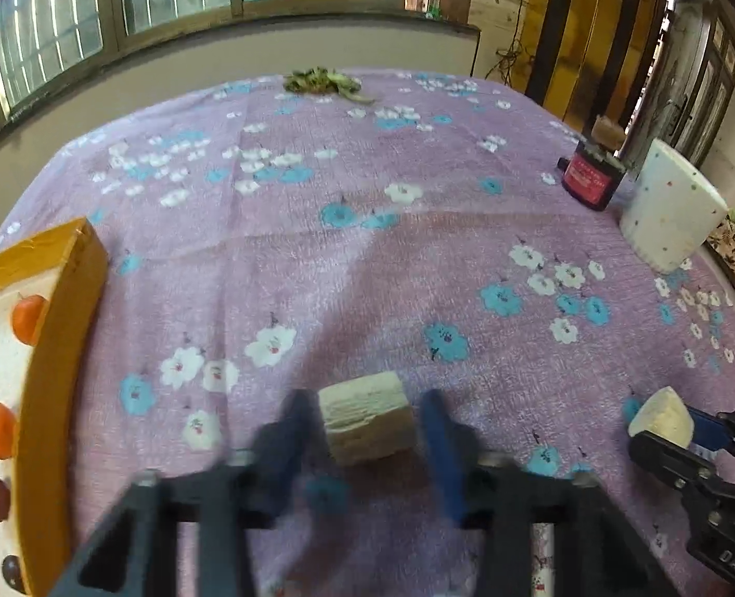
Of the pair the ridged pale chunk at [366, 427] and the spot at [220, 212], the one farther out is the spot at [220, 212].
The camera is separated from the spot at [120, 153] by two hundred seventy-six millimetres.
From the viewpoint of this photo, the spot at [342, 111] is three hundred thirty-one millimetres away.
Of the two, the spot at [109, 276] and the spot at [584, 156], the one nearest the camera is the spot at [109, 276].
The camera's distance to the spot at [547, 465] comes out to one hundred eighteen millimetres.
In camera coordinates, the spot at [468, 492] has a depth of sixty-seven millimetres.
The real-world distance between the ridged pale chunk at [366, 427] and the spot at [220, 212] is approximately one hundred eighty-two millimetres.
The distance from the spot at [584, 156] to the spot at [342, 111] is two hundred sixty-nine millimetres.
